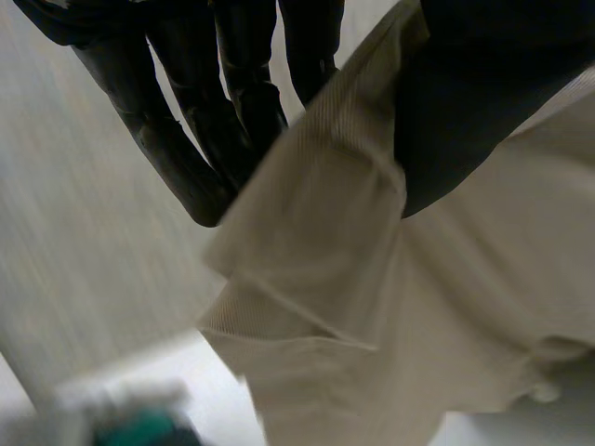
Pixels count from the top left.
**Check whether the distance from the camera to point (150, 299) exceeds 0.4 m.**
yes

